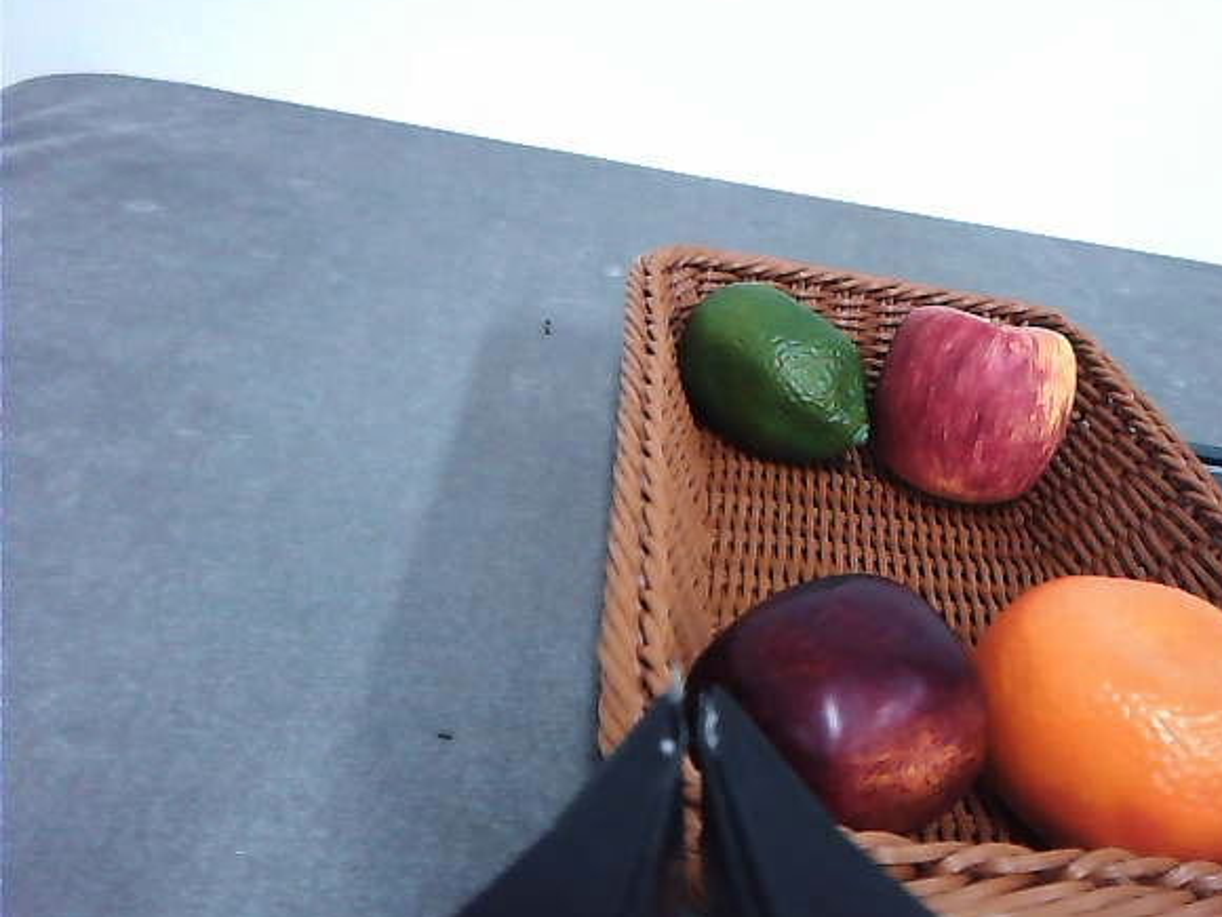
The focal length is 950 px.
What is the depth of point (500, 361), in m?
0.425
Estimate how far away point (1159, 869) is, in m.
0.179
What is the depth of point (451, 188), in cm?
58.7
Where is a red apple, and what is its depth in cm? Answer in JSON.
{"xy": [972, 412], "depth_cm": 33.5}
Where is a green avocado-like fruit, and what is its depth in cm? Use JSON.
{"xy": [770, 374], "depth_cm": 34.8}
